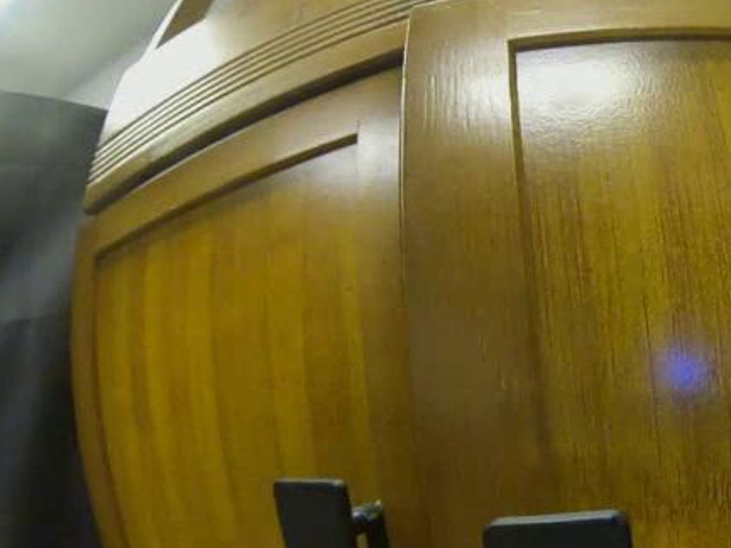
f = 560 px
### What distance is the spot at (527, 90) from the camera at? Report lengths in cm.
approximately 14 cm

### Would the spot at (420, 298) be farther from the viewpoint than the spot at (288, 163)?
nope

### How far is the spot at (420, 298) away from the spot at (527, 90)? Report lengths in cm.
approximately 7 cm

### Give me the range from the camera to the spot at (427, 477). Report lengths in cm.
approximately 13 cm

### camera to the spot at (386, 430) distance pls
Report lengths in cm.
approximately 15 cm

